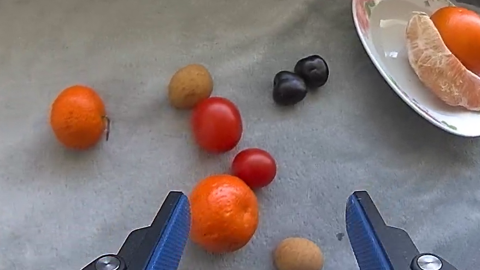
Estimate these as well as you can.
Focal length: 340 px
If I tell someone standing where the camera is to look right of the peeled citrus segment to find the orange @ <221, 200>, is that correct advice?
(1) yes
(2) no
=> 2
From the camera's view, does putting your hand on the left side of the orange @ <221, 200> and pushing move the orange @ <221, 200> toward the peeled citrus segment?
(1) no
(2) yes
=> 2
Should the photographer's focus distance for the orange @ <221, 200> be set farther or nearer compared with that for the peeled citrus segment?
(1) farther
(2) nearer
=> 2
If this photo were rotated 90 degrees clockwise, would the floral plate @ <385, 0> end up nearer the bottom or top?
(1) top
(2) bottom
=> 2
Suppose the image is mirrored top-to-bottom; is the orange @ <221, 200> then positioned lower in it than the brown fruit @ <191, 84>?
(1) yes
(2) no
=> 2
